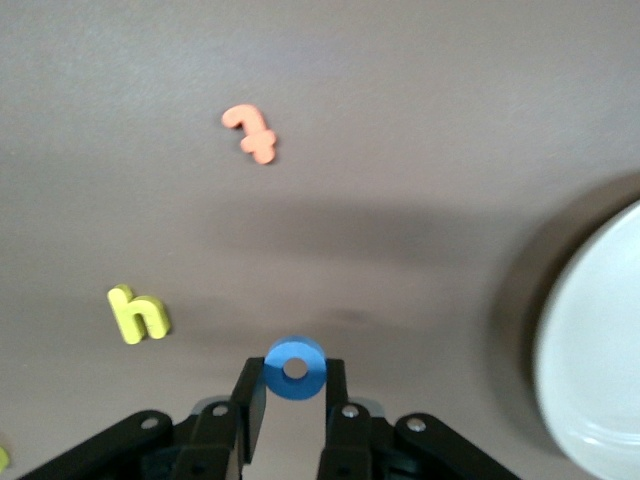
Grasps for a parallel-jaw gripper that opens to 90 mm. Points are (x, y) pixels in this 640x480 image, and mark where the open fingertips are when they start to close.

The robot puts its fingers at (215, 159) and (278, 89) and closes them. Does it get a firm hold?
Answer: Yes

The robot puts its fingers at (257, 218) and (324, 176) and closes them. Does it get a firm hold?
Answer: No

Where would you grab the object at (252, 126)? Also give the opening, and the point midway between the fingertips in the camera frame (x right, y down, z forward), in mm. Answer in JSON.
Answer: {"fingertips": [[223, 159], [287, 106]], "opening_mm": 42, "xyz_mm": [-34, -55, 197]}

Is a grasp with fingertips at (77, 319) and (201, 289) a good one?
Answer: Yes

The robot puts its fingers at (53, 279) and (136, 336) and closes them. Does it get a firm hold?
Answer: No

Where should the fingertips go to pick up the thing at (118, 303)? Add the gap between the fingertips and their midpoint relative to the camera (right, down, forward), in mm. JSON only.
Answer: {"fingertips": [[101, 317], [181, 300]], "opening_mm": 46, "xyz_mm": [-101, 38, 215]}

